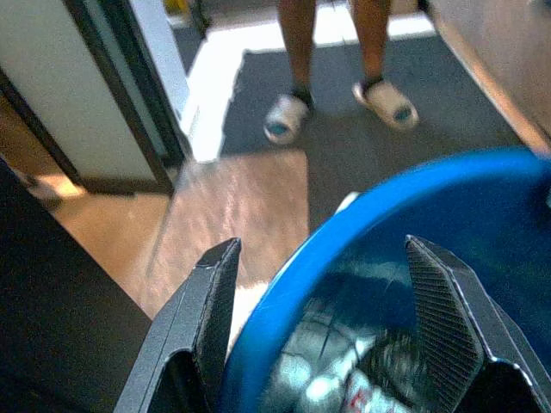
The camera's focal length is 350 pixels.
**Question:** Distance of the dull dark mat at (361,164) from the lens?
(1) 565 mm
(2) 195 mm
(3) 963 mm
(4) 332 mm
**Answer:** 3

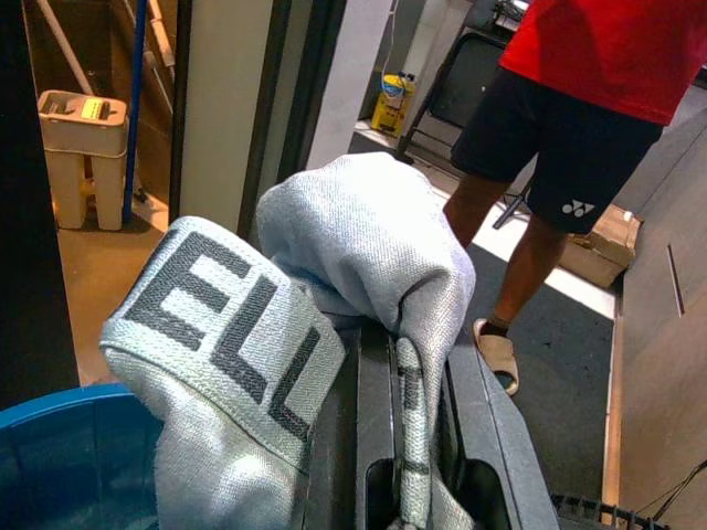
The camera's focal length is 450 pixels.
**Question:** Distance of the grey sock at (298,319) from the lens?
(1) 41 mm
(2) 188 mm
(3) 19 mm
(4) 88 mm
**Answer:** 4

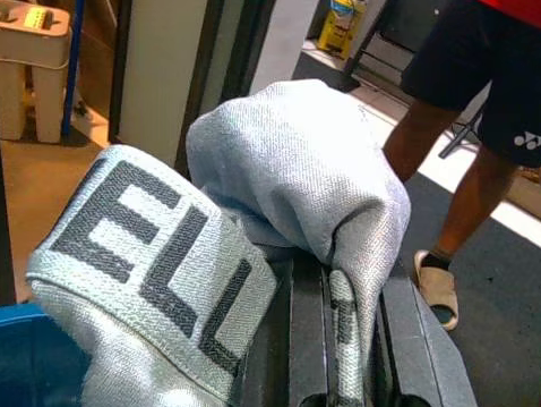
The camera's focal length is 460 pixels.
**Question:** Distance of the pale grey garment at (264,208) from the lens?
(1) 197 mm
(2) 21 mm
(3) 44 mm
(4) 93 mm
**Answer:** 4

